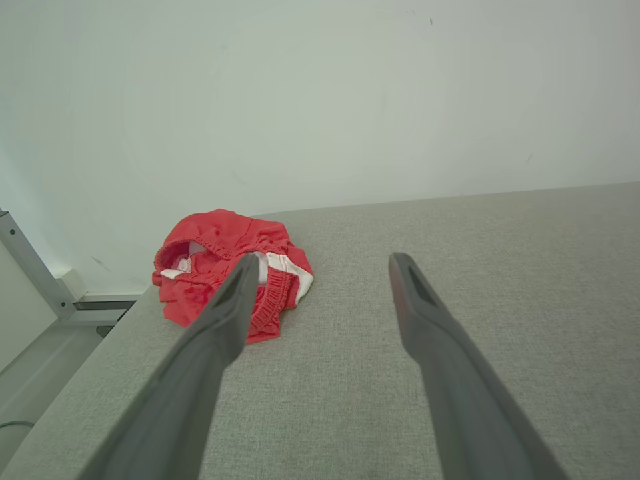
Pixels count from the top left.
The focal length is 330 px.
Prompt: Check which of the spot at [576, 213] and the spot at [154, 151] is farther from the camera.
Response: the spot at [154, 151]

Prompt: From the spot at [154, 151], how far is the spot at [53, 105]? Use mm.
Response: about 237 mm

Prompt: How much distance separates the camera from the spot at [465, 149]? Use mm.
Response: about 619 mm

Prompt: does the spot at [551, 167] sit further than 500 mm away from the lens
(yes/no)
Response: yes

